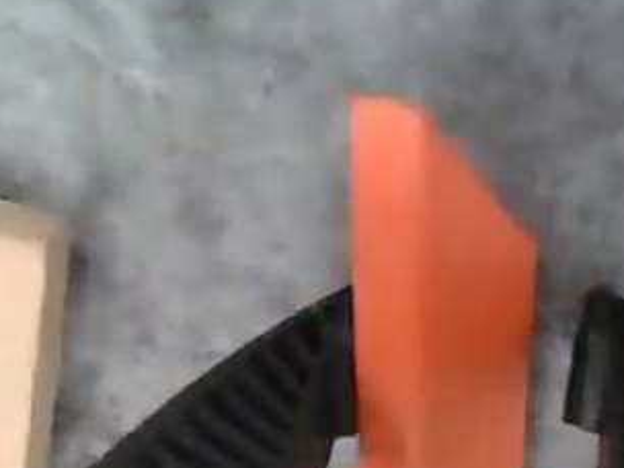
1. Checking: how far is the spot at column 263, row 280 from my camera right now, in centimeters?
I'd say 12.3 cm.
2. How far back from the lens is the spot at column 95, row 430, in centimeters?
Close to 13.8 cm.
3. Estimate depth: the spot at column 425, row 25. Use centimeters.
It's about 10.5 cm away.
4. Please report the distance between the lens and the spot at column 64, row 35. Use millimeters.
Around 111 mm.
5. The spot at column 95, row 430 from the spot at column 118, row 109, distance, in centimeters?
I get 4.9 cm.
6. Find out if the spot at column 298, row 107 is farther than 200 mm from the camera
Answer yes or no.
No.
